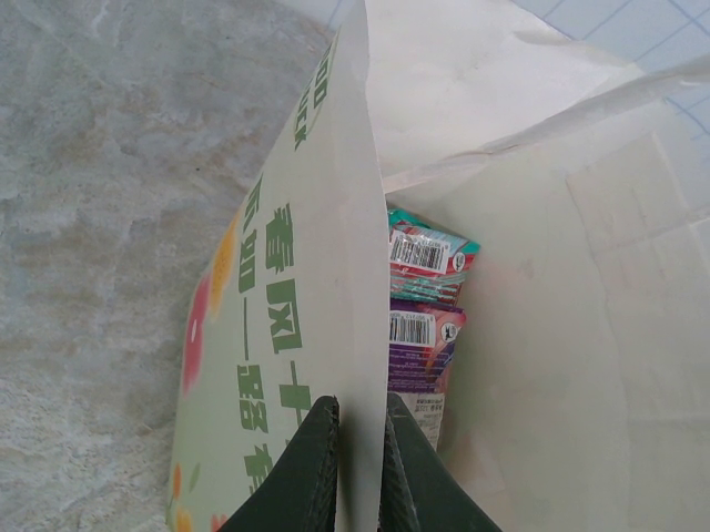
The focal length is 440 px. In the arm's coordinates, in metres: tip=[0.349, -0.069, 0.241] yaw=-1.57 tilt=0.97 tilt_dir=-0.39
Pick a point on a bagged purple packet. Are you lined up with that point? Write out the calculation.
Bagged purple packet: pixel (422, 343)
Where the gripper would land if it went straight down: (359, 417)
Error right in the picture ≈ 0.091 m
Error up in the picture ≈ 0.045 m
Picture right, in the arm's axes = (cos(yaw), sin(yaw)) = (cos(-1.57), sin(-1.57)) = (0.001, -1.000)
Picture up, in the arm's axes = (-sin(yaw), cos(yaw)) = (1.000, 0.001)
Move = error right × picture right + error up × picture up = 0.091 × (0.001, -1.000) + 0.045 × (1.000, 0.001) = (0.045, -0.091) m
New position = tip + move = (0.349, -0.069) + (0.045, -0.091) = (0.394, -0.160) m
Distance to move = √(0.045² + (-0.091)²) = 0.102 m
Lined up (within 0.02 m)? 0.102 ≥ 0.02, so no
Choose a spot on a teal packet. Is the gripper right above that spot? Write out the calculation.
Teal packet: pixel (427, 258)
Where the gripper would land if it went straight down: (359, 417)
Error right in the picture ≈ 0.097 m
Error up in the picture ≈ 0.094 m
Picture right, in the arm's axes = (cos(yaw), sin(yaw)) = (cos(-1.57), sin(-1.57)) = (0.001, -1.000)
Picture up, in the arm's axes = (-sin(yaw), cos(yaw)) = (1.000, 0.001)
Move = error right × picture right + error up × picture up = 0.097 × (0.001, -1.000) + 0.094 × (1.000, 0.001) = (0.094, -0.097) m
New position = tip + move = (0.349, -0.069) + (0.094, -0.097) = (0.443, -0.166) m
Distance to move = √(0.094² + (-0.097)²) = 0.135 m
Lined up (within 0.02 m)? 0.135 ≥ 0.02, so no
